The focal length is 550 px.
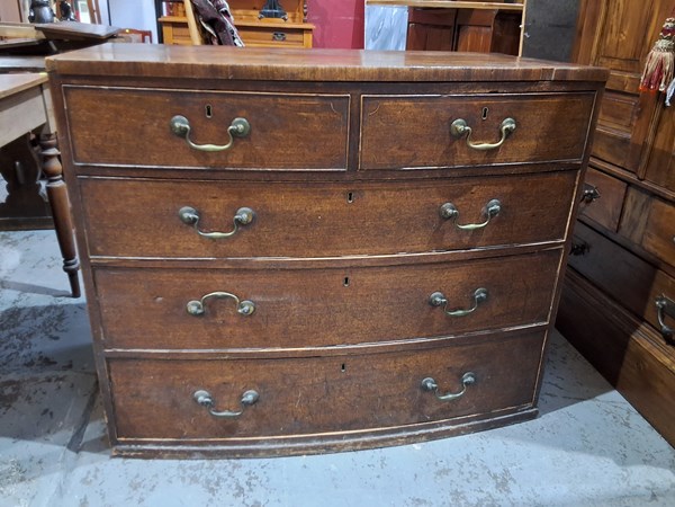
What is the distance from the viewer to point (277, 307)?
1188 millimetres

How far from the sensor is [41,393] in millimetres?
1507

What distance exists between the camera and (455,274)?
48.8 inches

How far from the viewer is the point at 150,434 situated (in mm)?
1293

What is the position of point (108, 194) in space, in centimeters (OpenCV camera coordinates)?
(-44, -11, 106)

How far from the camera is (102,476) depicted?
1.26m

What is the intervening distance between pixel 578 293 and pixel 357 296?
0.94m

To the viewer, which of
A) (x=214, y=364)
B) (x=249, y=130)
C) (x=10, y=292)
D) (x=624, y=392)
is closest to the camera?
(x=249, y=130)

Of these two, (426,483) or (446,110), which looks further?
(426,483)

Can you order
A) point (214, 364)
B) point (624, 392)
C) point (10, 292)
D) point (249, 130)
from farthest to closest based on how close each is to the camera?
point (10, 292) > point (624, 392) > point (214, 364) > point (249, 130)

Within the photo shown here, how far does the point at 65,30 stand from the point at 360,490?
6.67ft

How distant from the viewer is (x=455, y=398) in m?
1.36

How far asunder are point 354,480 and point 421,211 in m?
0.64

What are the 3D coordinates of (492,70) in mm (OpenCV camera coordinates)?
(297, -351, 1064)

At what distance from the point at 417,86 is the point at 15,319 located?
1548mm

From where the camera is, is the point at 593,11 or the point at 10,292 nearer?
the point at 593,11

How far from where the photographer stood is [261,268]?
1146 millimetres

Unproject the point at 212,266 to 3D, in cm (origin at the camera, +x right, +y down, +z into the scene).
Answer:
(-26, 3, 113)

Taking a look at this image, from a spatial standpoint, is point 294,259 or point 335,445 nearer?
point 294,259

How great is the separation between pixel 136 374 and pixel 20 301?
983mm

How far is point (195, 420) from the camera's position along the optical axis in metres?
1.28

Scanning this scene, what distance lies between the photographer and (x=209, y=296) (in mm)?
1154

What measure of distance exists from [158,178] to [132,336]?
357 mm
